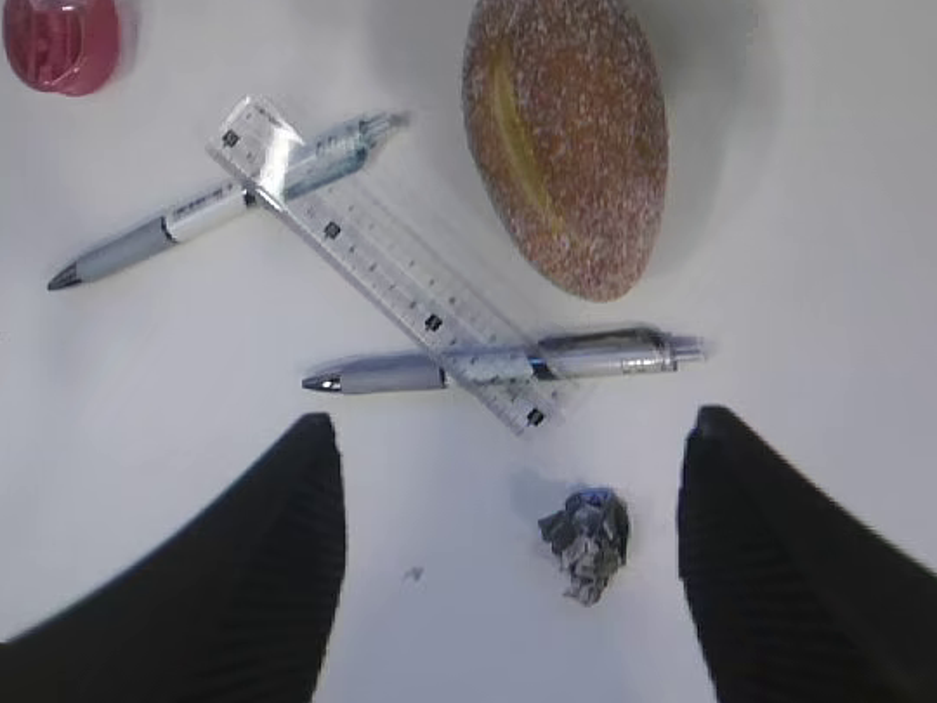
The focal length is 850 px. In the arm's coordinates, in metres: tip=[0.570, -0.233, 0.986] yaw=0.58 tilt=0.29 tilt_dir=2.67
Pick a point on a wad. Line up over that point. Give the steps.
Wad: at (587, 545)
Going straight down, the gripper lands at: (564, 254)
Error right in the image ≈ 0.008 m
Error up in the image ≈ -0.103 m
Image right, in the arm's axes = (cos(yaw), sin(yaw)) = (cos(0.58), sin(0.58)) = (0.836, 0.548)
Image up, in the arm's axes = (-sin(yaw), cos(yaw)) = (-0.548, 0.836)
Move = error right × image right + error up × image up = 0.008 × (0.836, 0.548) + (-0.103) × (-0.548, 0.836) = (0.063, -0.082) m
Target = tip + move = (0.570, -0.233) + (0.063, -0.082) = (0.633, -0.315) m
Length of the move = √(0.063² + (-0.082)²) = 0.103 m
Lined up before moving (within 0.02 m)? 0.103 ≥ 0.02, so no
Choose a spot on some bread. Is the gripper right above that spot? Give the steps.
Bread: at (564, 113)
Going straight down, the gripper lands at: (564, 254)
Error right in the image ≈ 0.000 m
Error up in the image ≈ 0.043 m
Image right, in the arm's axes = (cos(yaw), sin(yaw)) = (cos(0.58), sin(0.58)) = (0.836, 0.548)
Image up, in the arm's axes = (-sin(yaw), cos(yaw)) = (-0.548, 0.836)
Move = error right × image right + error up × image up = 0.000 × (0.836, 0.548) + 0.043 × (-0.548, 0.836) = (-0.024, 0.036) m
Target = tip + move = (0.570, -0.233) + (-0.024, 0.036) = (0.546, -0.197) m
Length of the move = √((-0.024)² + 0.036²) = 0.043 m
Lined up (within 0.02 m)? 0.043 ≥ 0.02, so no
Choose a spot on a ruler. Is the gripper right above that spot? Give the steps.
Ruler: at (389, 264)
Going straight down, the gripper lands at: (564, 254)
Error right in the image ≈ -0.066 m
Error up in the image ≈ -0.012 m
Image right, in the arm's axes = (cos(yaw), sin(yaw)) = (cos(0.58), sin(0.58)) = (0.836, 0.548)
Image up, in the arm's axes = (-sin(yaw), cos(yaw)) = (-0.548, 0.836)
Move = error right × image right + error up × image up = -0.066 × (0.836, 0.548) + (-0.012) × (-0.548, 0.836) = (-0.049, -0.046) m
Target = tip + move = (0.570, -0.233) + (-0.049, -0.046) = (0.521, -0.279) m
Length of the move = √((-0.049)² + (-0.046)²) = 0.067 m
Lined up (within 0.02 m)? 0.067 ≥ 0.02, so no
